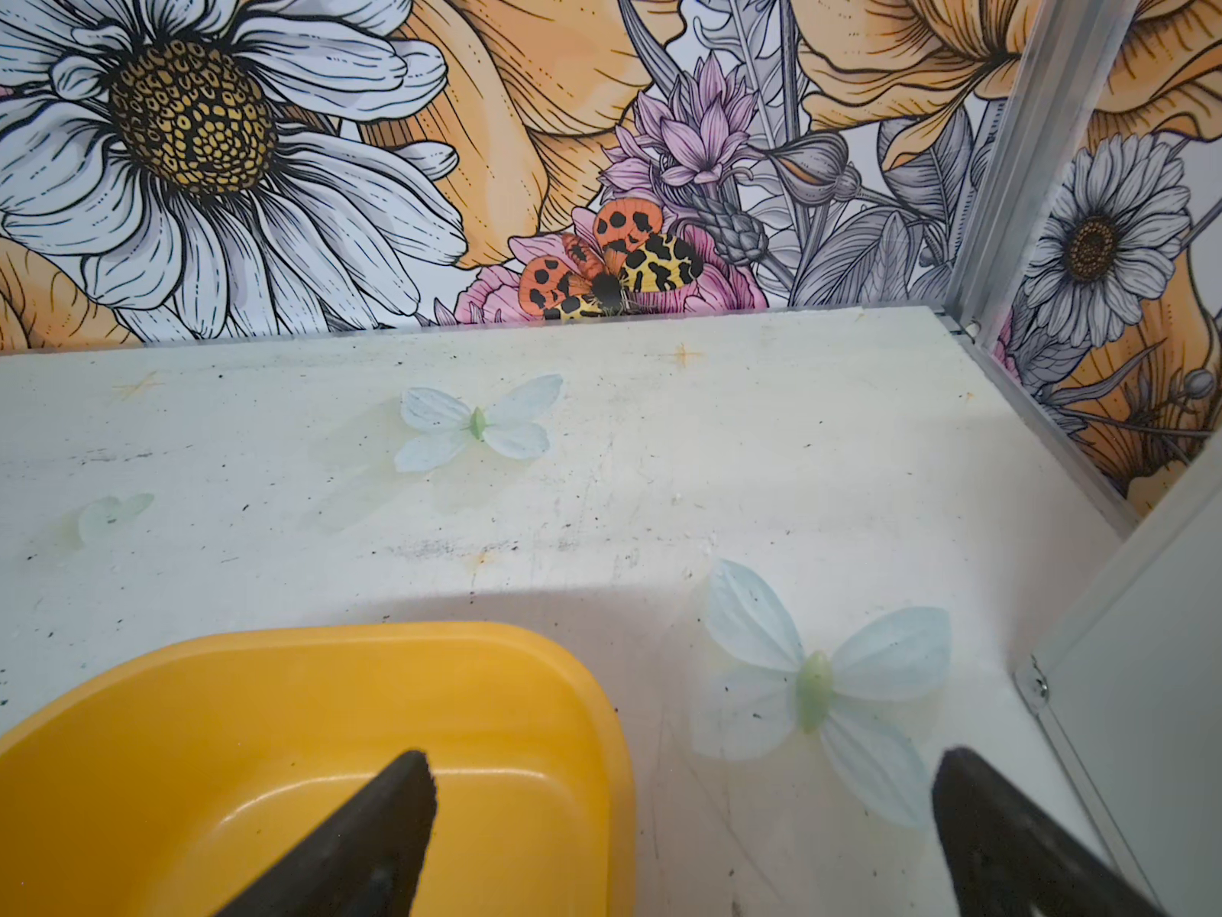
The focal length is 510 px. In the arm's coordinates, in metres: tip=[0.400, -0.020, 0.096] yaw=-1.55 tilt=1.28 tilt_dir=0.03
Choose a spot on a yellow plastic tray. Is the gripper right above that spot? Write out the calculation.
Yellow plastic tray: at (151, 791)
Going straight down, the gripper lands at: (688, 888)
Error right in the picture: about -0.156 m
Error up in the picture: about 0.018 m
Picture right, in the arm's axes = (cos(yaw), sin(yaw)) = (cos(-1.55), sin(-1.55)) = (0.021, -1.000)
Picture up, in the arm's axes = (-sin(yaw), cos(yaw)) = (1.000, 0.021)
Move = error right * picture right + error up * picture up = -0.156 * (0.021, -1.000) + 0.018 * (1.000, 0.021) = (0.015, 0.156) m
Goal = tip + move = (0.400, -0.020) + (0.015, 0.156) = (0.415, 0.136) m
Distance to move = sqrt(0.015^2 + 0.156^2) = 0.157 m
Lined up (within 0.02 m)? 0.157 >= 0.02, so no
